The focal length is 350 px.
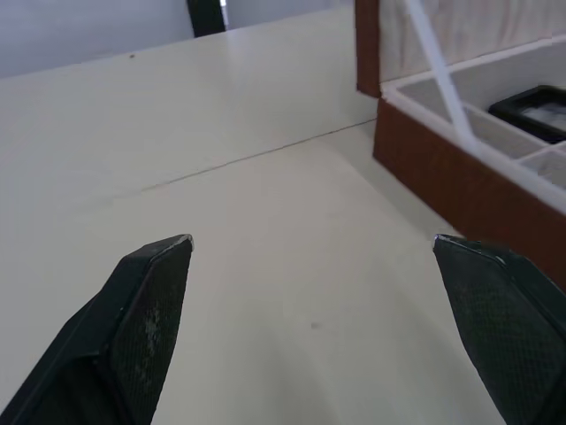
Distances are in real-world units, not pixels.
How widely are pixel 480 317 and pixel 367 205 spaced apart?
0.544 ft

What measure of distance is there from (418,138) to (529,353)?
181mm

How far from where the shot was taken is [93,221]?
25.4cm

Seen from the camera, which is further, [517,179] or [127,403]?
[517,179]

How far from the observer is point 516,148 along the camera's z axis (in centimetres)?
24.0

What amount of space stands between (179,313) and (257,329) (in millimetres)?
93

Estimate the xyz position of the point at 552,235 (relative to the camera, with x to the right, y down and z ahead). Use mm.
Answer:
(122, 11, 156)

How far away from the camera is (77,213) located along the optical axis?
262 millimetres

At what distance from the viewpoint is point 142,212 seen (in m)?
0.257

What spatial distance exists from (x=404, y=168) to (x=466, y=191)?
56 millimetres

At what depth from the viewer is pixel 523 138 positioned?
235mm

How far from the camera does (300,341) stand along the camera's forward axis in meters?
0.170

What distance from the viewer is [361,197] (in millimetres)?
247

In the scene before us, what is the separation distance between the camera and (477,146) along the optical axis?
0.184 meters

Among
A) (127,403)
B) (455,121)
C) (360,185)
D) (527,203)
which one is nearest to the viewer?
(127,403)

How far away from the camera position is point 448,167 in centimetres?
20.5

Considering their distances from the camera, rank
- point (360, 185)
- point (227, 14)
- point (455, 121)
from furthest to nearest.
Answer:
point (227, 14) > point (360, 185) > point (455, 121)

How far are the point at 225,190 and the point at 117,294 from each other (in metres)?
0.205

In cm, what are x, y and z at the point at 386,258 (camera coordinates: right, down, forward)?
(6.0, 2.7, 20.3)

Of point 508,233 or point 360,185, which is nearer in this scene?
point 508,233

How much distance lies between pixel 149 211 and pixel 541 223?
239 millimetres

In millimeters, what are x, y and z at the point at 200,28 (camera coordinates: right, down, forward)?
(-178, -392, 744)

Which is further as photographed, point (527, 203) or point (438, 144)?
point (438, 144)
